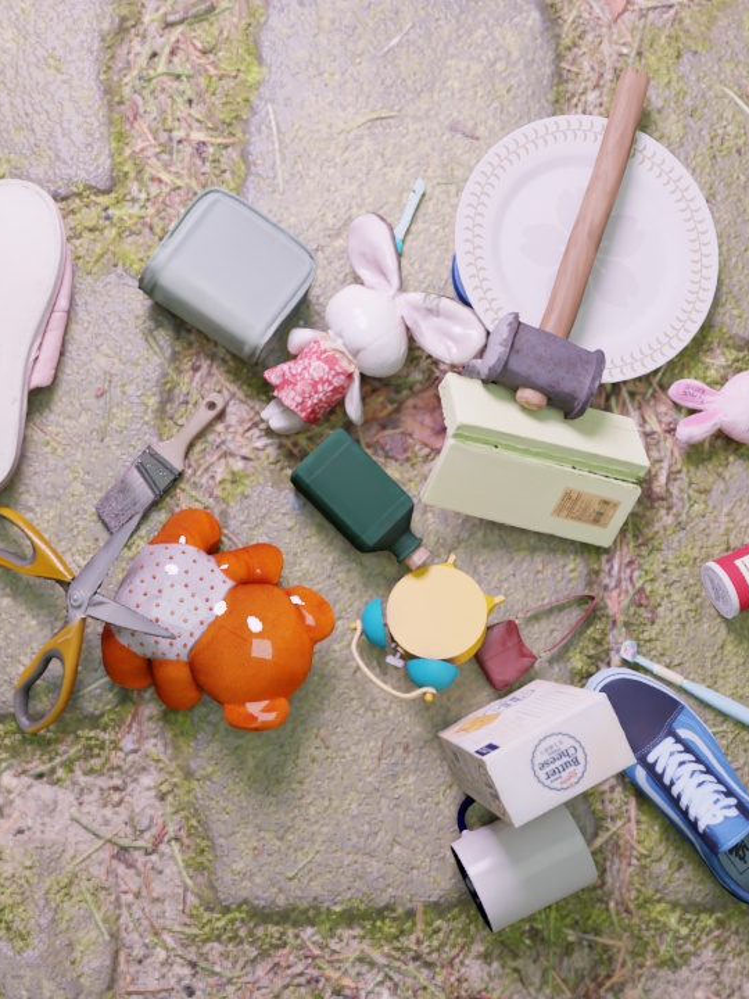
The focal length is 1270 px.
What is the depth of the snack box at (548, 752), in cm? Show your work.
Endpoints: (459, 787), (612, 706)
Actual span ≈ 13.6 cm
Span in the image = √((612 − 459)² + (787 − 706)²) = 173 px
Depth = focal length × actual span / span in the image = 1270 × 13.6 / 173 = 99.8 cm
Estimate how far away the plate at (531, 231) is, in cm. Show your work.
Endpoints: (602, 116), (603, 382)
Actual span ≈ 23.4 cm
Span in the image = √((603 − 602)² + (382 − 116)²) = 266 px
Depth = focal length × actual span / span in the image = 1270 × 23.4 / 266 = 111.7 cm
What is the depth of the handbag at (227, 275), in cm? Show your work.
Endpoints: (168, 232), (293, 314)
Actual span ≈ 12.7 cm
Span in the image = √((293 − 168)² + (314 − 232)²) = 149 px
Depth = focal length × actual span / span in the image = 1270 × 12.7 / 149 = 108.2 cm
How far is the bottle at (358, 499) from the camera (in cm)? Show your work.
Endpoints: (311, 451), (423, 562)
Actual span ≈ 13.3 cm
Span in the image = √((423 − 311)² + (562 − 451)²) = 158 px
Depth = focal length × actual span / span in the image = 1270 × 13.3 / 158 = 106.9 cm
